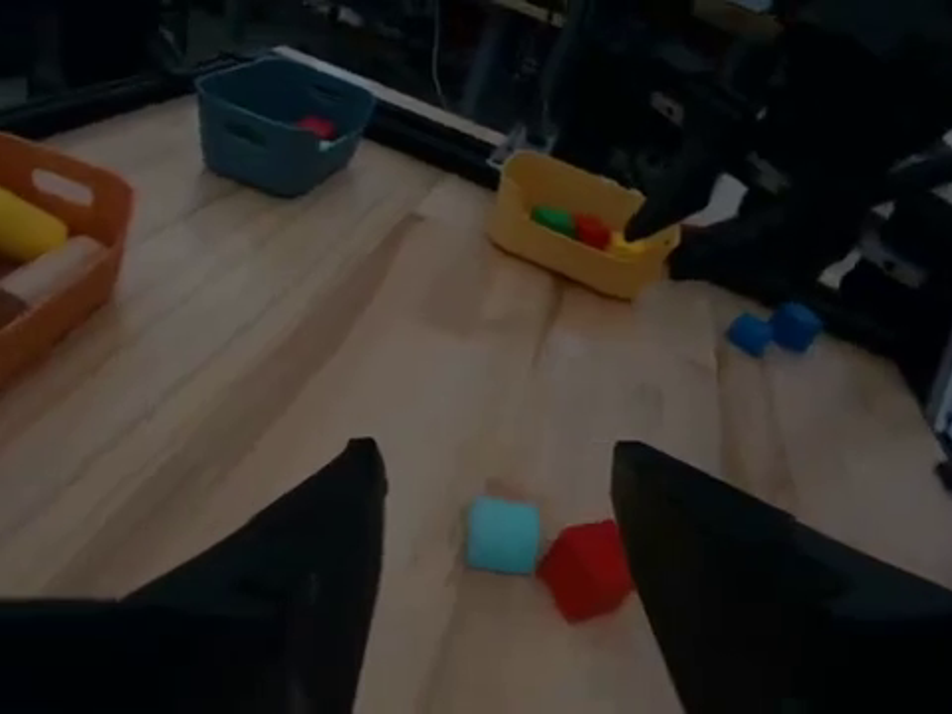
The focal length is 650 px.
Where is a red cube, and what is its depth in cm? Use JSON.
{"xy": [584, 572], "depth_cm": 26.5}
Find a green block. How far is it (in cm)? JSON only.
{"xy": [556, 219], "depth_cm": 54.0}
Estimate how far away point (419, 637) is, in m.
0.252
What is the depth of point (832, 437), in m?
0.467
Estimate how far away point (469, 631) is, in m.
0.260
